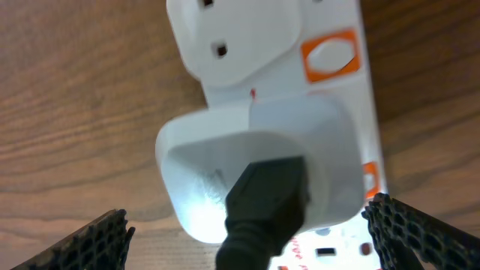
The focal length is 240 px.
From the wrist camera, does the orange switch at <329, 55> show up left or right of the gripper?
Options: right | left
right
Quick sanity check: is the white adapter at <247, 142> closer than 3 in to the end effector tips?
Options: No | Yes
Yes
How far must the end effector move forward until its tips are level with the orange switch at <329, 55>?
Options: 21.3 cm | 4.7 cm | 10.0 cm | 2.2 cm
2.2 cm
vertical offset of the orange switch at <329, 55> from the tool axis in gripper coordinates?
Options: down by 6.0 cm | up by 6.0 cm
up by 6.0 cm
